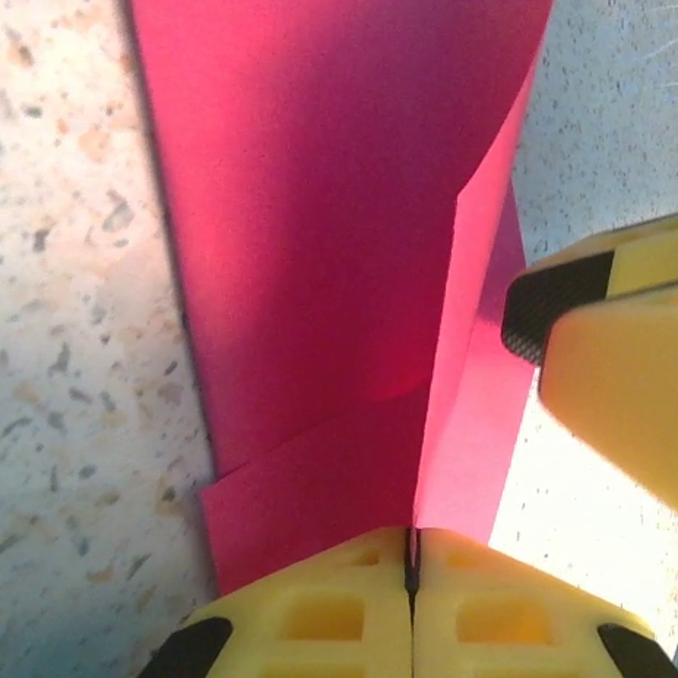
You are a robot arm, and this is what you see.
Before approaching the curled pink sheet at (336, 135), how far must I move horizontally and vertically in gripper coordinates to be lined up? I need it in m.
0.014 m left and 0.061 m up
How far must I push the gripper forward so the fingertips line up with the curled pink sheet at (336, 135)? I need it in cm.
3.7 cm
